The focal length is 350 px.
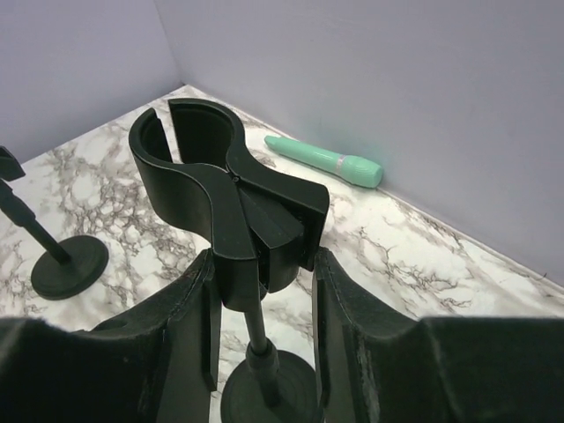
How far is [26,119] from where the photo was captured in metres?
0.742

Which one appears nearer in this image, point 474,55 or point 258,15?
point 474,55

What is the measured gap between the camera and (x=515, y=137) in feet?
1.219

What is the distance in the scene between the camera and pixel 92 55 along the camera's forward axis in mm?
770

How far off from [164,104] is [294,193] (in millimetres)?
824

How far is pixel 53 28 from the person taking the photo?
2.302ft

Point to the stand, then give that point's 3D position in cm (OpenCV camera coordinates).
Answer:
(232, 189), at (-1.9, -0.9, 12.7)

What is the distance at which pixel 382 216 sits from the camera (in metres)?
0.527

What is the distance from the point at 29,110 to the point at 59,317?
514 mm

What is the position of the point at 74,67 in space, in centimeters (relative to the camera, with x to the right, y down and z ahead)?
(-46.5, -32.4, 75.8)

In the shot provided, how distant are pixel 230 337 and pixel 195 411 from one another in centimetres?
35.5

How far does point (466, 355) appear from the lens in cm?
3.1

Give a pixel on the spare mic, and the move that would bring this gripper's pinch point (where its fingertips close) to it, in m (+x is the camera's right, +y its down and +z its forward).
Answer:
[326, 160], offset (0.077, -0.108, 0.435)

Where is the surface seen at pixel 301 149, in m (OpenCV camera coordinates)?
(0.031, -0.113, 0.615)

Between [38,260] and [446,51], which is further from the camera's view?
[38,260]

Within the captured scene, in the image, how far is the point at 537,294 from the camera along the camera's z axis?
0.415 meters

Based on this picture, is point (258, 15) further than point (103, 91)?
No

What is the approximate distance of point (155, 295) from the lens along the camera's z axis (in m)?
0.093

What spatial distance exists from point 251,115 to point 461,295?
551 millimetres
